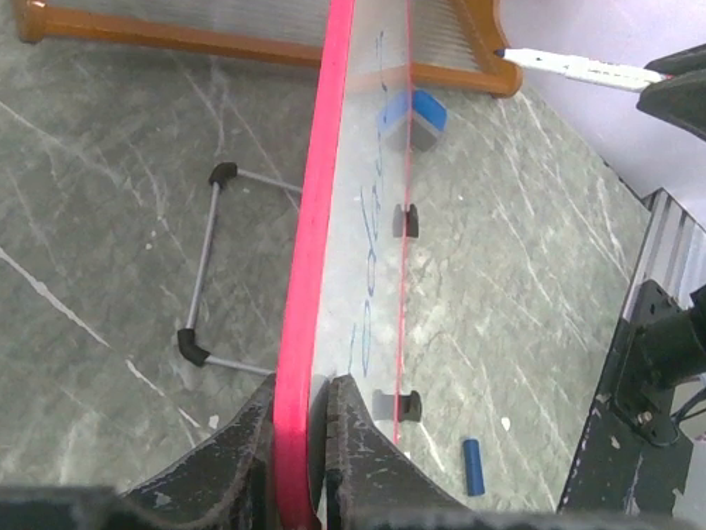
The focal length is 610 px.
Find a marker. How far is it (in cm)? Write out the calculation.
Position in the image: (624, 78)
Endpoints: (494, 54), (654, 83)
Size in the image = √((654 - 494)² + (83 - 54)²) = 163 px
Real size ≈ 7.3 cm
Distance = focal length × real size / size in the image = 610 × 7.3 / 163 = 27.3 cm
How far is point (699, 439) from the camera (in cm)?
60.7
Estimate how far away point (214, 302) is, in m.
0.398
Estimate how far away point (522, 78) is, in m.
0.666
